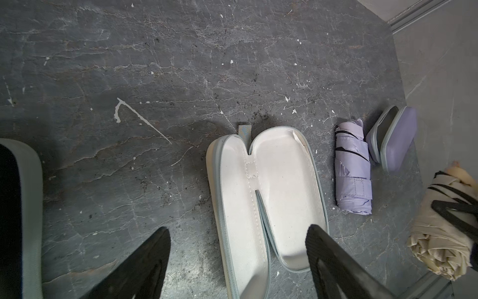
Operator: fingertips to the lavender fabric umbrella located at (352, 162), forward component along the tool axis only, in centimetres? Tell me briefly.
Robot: Close to 18.9 cm.
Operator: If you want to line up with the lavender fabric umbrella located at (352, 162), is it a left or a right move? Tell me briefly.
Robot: For the lavender fabric umbrella located at (352, 162), it's right.
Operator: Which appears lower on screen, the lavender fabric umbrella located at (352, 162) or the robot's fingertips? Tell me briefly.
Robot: The robot's fingertips are lower in the image.
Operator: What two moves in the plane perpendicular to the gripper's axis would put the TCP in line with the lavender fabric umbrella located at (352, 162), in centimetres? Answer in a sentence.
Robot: Move the gripper 20.4 cm to the right and 7.6 cm down.
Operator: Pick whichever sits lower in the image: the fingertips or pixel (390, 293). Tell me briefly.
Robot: Pixel (390, 293) is lower in the image.
